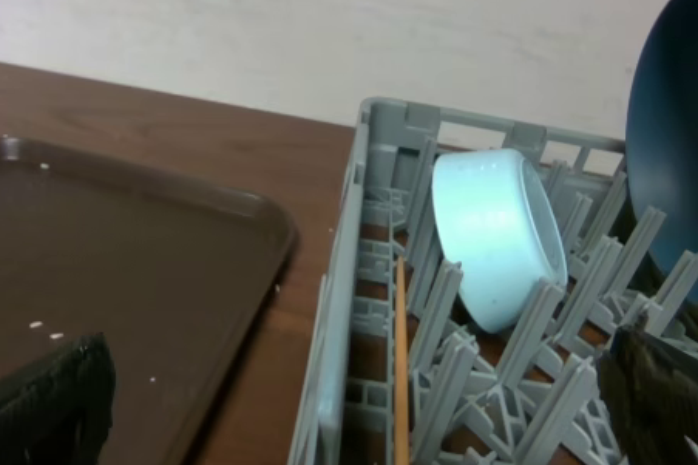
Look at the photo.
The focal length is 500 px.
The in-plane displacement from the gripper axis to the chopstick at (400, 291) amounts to 3.4 centimetres to the right and 13.2 centimetres down.
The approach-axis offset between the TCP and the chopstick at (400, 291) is 21.0 centimetres.
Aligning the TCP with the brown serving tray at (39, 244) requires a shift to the left.
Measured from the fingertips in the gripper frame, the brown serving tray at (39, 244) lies 21.8 centimetres to the left, 10.8 centimetres down and 22.8 centimetres forward.
